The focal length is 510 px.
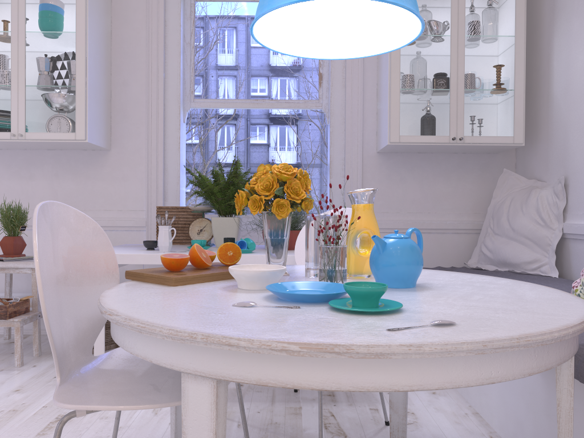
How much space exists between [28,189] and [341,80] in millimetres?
2244

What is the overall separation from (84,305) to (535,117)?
2.90 m

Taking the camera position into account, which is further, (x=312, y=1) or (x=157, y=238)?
(x=157, y=238)

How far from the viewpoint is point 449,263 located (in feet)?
11.3

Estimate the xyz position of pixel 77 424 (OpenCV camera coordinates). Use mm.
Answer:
(-822, 790, 1942)

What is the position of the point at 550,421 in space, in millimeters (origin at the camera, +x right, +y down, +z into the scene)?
(772, 606, 1512)

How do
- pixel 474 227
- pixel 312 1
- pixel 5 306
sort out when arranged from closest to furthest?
1. pixel 312 1
2. pixel 5 306
3. pixel 474 227

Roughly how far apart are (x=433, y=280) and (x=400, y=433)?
0.64 metres

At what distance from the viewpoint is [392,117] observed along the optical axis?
119 inches

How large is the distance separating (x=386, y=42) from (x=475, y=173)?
6.06 feet

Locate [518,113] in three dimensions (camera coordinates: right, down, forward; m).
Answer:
(1.36, -0.63, 3.03)

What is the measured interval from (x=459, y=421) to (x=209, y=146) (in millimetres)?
5365

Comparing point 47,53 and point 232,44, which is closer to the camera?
point 47,53

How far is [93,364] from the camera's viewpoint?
1270 mm

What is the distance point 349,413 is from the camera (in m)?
2.07

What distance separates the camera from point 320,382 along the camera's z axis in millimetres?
759

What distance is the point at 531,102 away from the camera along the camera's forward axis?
3.21m

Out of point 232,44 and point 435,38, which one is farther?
point 232,44

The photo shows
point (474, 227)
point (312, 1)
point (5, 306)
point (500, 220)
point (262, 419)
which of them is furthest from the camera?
point (474, 227)

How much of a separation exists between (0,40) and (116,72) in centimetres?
68

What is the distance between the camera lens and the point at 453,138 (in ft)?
9.85

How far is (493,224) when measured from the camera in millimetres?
3191

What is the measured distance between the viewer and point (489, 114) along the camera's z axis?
3.03 m
